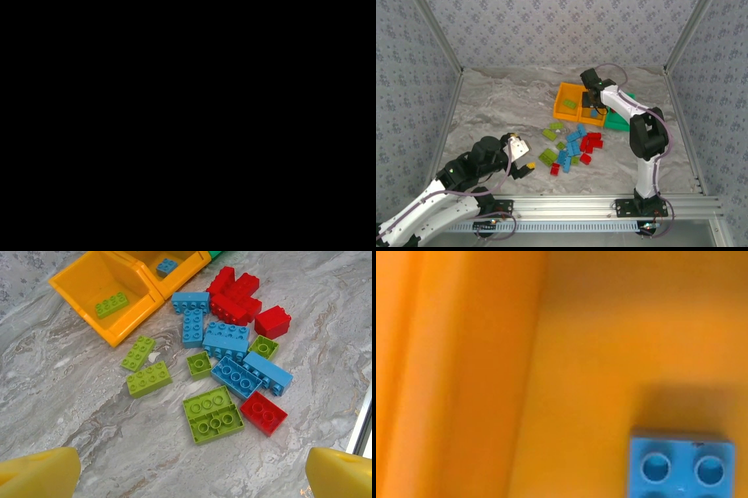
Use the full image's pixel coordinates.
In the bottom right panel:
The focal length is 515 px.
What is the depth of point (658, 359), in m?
0.17
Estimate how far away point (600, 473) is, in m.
0.17
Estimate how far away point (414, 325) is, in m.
0.10
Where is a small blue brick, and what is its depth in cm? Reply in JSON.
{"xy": [681, 488], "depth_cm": 15.4}
